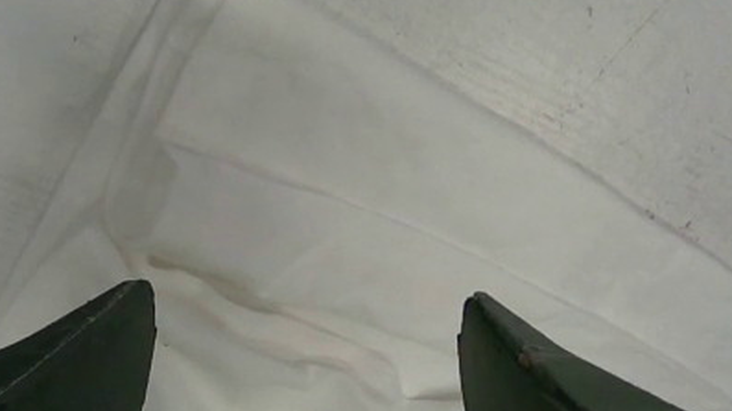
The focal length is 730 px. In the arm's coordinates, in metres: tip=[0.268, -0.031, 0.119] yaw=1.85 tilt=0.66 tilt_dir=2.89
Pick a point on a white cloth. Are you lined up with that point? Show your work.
White cloth: pixel (314, 203)
Where the gripper would land, going straight down: (201, 174)
Error right in the image ≈ 0.041 m
Error up in the image ≈ -0.015 m
Image right, in the arm's axes = (cos(yaw), sin(yaw)) = (cos(1.85), sin(1.85)) = (-0.276, 0.961)
Image up, in the arm's axes = (-sin(yaw), cos(yaw)) = (-0.961, -0.276)
Move = error right × image right + error up × image up = 0.041 × (-0.276, 0.961) + (-0.015) × (-0.961, -0.276) = (0.003, 0.044) m
Goal = tip + move = (0.268, -0.031) + (0.003, 0.044) = (0.271, 0.013) m
Length of the move = √(0.003² + 0.044²) = 0.044 m
Lined up (within 0.02 m)? 0.044 ≥ 0.02, so no
